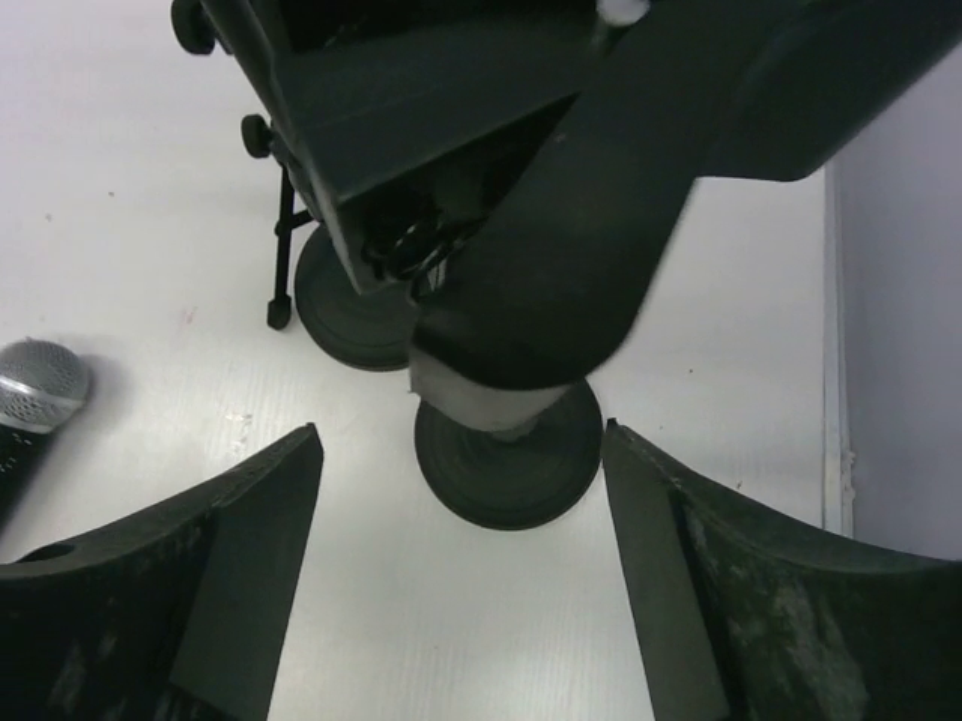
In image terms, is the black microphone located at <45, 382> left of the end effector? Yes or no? yes
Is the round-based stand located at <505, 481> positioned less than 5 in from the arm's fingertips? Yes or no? no
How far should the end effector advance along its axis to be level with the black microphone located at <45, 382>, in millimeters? 122
